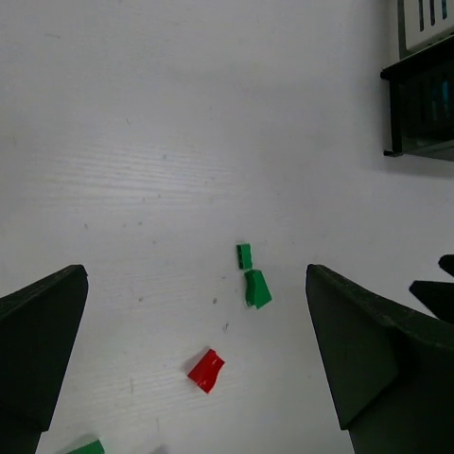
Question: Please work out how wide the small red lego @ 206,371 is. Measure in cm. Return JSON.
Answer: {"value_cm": 2.9}

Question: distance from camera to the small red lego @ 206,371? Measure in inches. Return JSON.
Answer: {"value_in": 12.7}

